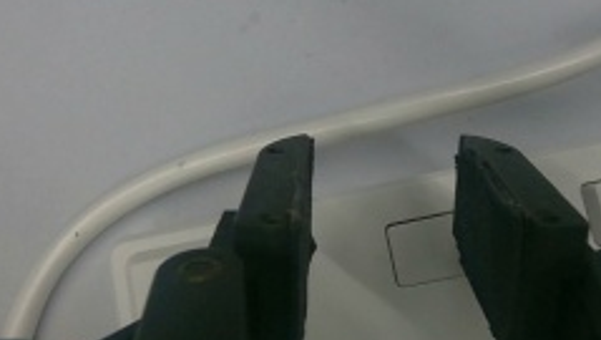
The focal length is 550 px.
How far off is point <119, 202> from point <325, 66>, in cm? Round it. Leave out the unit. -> 7
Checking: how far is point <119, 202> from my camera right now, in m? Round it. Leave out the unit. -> 0.15
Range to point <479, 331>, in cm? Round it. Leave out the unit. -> 12
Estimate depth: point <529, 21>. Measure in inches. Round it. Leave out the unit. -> 6
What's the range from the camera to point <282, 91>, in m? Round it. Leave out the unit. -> 0.15
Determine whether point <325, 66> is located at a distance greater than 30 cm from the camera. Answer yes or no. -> no
